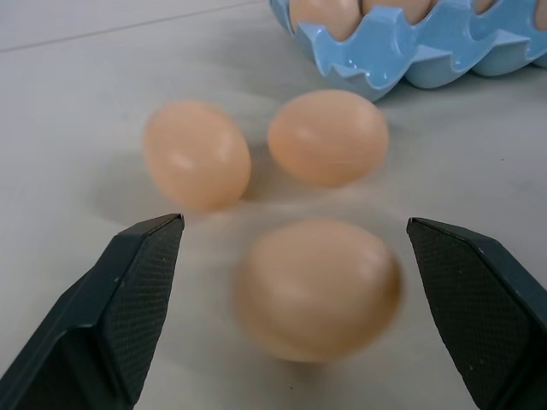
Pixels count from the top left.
The camera is separated from the egg carton located at [401, 51] by 7.6 inches.
The z-distance from the camera to point [463, 38] is 7.8 inches.
As for point [441, 95] and point [294, 322], the farther away is point [441, 95].
From where the picture was taken, point [211, 128] is about 5.1 inches away.
The estimated depth of point [320, 210] from the camera is 5.5 inches.
Point [354, 122] lies at a distance from the egg carton located at [401, 51] of about 3.9 inches.
The range from the camera to point [354, 122] is 4.9 inches.
